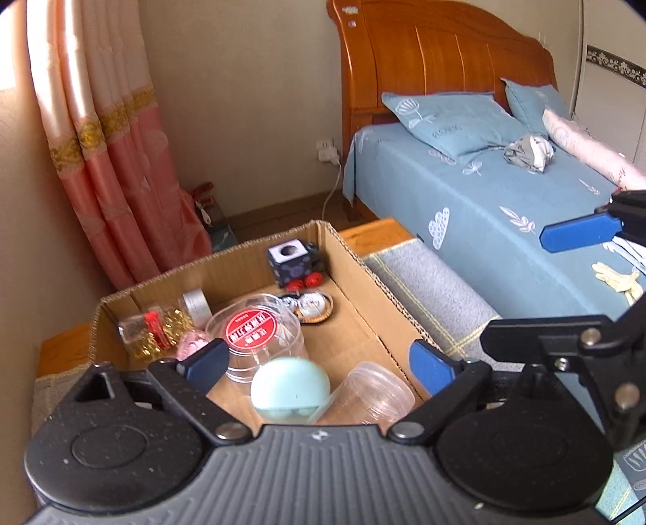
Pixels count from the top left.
**Question:** From the camera's viewpoint, is the blue sheet at pixel (505, 210) closer in than the cardboard box at pixel (388, 315)?
A. No
B. Yes
**Answer:** A

**Question:** What is the direct line distance between the blue sheet at pixel (505, 210) and the dark toy train at pixel (297, 265)?
A. 1.04 metres
B. 0.63 metres
**Answer:** B

**Question:** camera to the point at (141, 146) distance pls
A. 0.64 metres
B. 0.44 metres
**Answer:** A

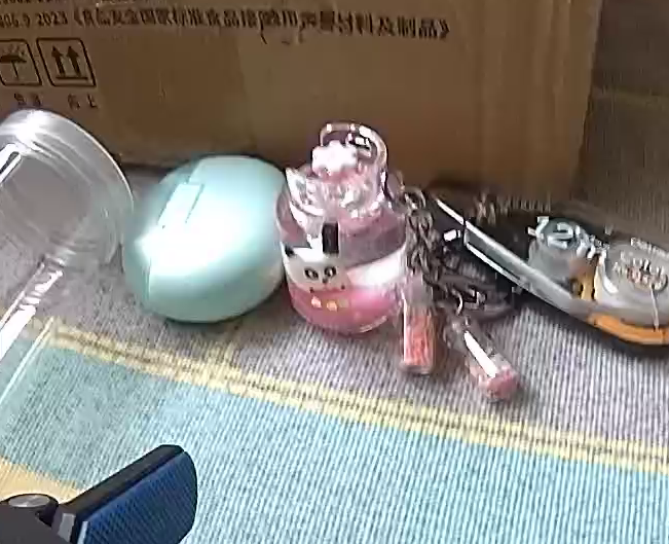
**Question:** From the camera's viewpoint, is the pink bottle charm at pixel (343, 234) closer in than the cardboard box at pixel (266, 60)?
A. No
B. Yes
**Answer:** B

**Question:** What is the direct line distance between the pink bottle charm at pixel (343, 234) and the mint case at pixel (205, 250)?
A. 0.02 metres
B. 0.04 metres
**Answer:** B

**Question:** camera to the mint case at pixel (205, 250) distance pls
A. 0.10 metres
B. 0.21 metres
**Answer:** B

